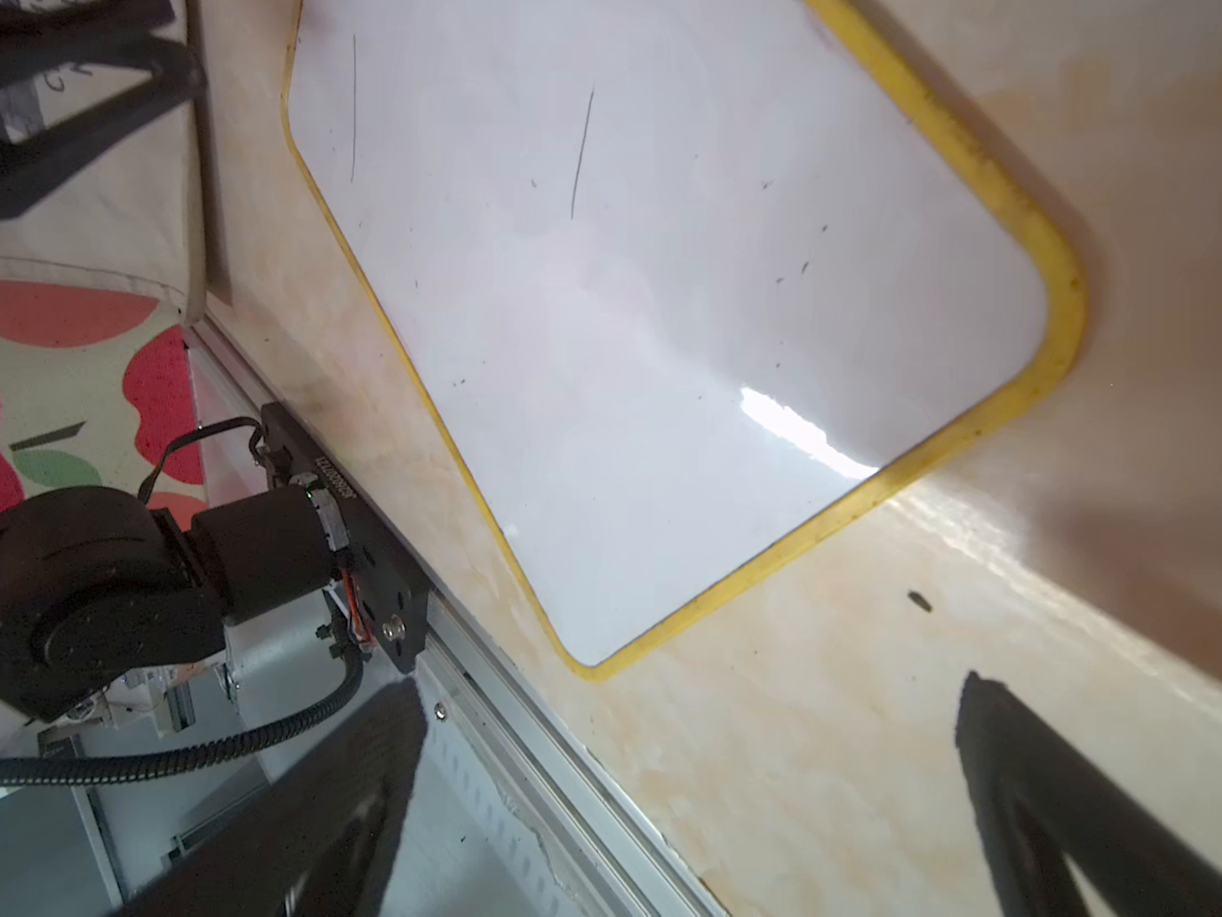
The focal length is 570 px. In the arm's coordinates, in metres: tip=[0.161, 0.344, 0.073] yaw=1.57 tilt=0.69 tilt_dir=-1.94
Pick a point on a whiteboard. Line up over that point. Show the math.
Whiteboard: pixel (700, 289)
Spot straight below the gripper: (837, 565)
Error right in the image ≈ -0.042 m
Error up in the image ≈ 0.064 m
Image right, in the arm's axes = (cos(yaw), sin(yaw)) = (cos(1.57), sin(1.57)) = (0.001, 1.000)
Image up, in the arm's axes = (-sin(yaw), cos(yaw)) = (-1.000, 0.001)
Move = error right × image right + error up × image up = -0.042 × (0.001, 1.000) + 0.064 × (-1.000, 0.001) = (-0.064, -0.042) m
New position = tip + move = (0.161, 0.344) + (-0.064, -0.042) = (0.097, 0.302) m
Distance to move = √((-0.064)² + (-0.042)²) = 0.077 m
Already lined up (within 0.02 m)? 0.077 ≥ 0.02, so no
